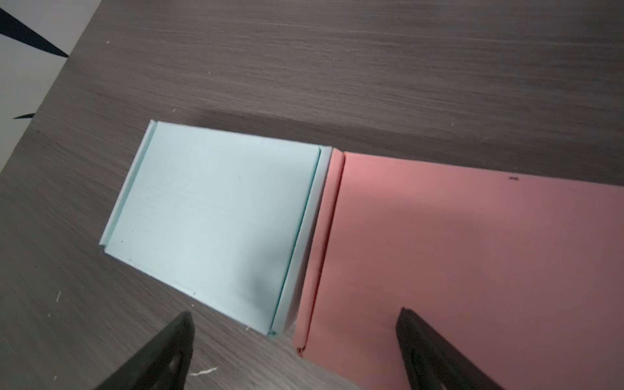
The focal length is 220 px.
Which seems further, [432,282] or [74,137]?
[74,137]

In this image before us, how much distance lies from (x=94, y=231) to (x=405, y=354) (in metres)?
0.296

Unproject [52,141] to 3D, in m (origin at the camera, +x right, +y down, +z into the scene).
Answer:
(-0.336, -0.072, 0.299)

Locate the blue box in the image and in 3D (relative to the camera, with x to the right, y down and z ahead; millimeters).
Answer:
(216, 209), at (-52, 7, 141)

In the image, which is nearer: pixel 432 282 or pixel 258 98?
pixel 432 282

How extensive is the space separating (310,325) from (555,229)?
111mm

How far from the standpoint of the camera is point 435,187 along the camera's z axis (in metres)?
0.106

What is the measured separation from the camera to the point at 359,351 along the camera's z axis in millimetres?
98

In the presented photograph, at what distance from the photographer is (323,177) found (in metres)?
0.125

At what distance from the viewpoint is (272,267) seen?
0.121 m

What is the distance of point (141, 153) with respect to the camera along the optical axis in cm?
17.4

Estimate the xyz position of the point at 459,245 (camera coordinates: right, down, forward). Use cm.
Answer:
(7.3, 2.1, 9.8)

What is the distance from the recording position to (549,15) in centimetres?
15.0

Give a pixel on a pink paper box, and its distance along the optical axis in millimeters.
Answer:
[456, 253], 97 millimeters

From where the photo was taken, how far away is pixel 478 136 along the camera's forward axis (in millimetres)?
144

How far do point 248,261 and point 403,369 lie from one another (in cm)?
8.7

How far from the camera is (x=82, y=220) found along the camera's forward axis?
240 mm

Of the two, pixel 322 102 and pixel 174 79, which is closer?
pixel 322 102

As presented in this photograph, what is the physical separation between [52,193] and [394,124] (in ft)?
1.286
